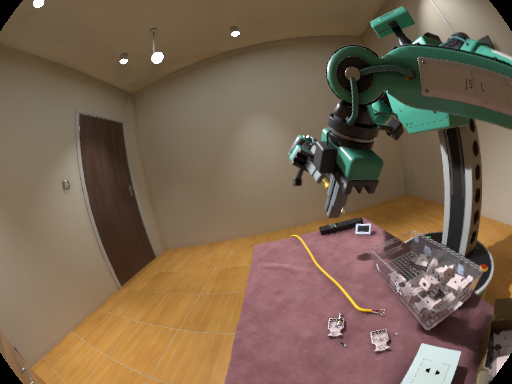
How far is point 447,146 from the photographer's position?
0.444 m

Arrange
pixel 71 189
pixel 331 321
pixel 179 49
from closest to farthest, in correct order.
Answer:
pixel 331 321, pixel 71 189, pixel 179 49

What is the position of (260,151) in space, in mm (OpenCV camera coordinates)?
(55, -497, 2196)

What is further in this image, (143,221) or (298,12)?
(143,221)

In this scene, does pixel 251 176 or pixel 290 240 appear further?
pixel 251 176

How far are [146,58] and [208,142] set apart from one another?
146.4cm

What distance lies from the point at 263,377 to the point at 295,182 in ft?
1.635

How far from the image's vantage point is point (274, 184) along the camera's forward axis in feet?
7.347

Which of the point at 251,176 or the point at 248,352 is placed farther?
the point at 251,176

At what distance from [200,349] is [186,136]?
2311 mm

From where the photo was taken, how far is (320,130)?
2.095m

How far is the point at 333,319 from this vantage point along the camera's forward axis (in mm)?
271

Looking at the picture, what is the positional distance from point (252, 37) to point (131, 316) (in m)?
3.289

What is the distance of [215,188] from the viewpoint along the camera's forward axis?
90.84 inches

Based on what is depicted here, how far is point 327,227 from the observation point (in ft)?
2.233

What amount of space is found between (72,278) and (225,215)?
6.435ft

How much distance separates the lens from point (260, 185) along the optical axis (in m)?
2.255

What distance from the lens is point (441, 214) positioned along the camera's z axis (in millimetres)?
1174

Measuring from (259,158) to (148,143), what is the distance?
65.30 inches

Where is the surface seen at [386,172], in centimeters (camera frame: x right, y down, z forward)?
(182.4, -27.3, 208.3)

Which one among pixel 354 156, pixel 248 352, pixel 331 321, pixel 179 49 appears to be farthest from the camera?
pixel 179 49

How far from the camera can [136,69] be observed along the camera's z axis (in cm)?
168.1

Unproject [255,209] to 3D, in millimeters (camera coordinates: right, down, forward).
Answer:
(-6, 222, 2303)
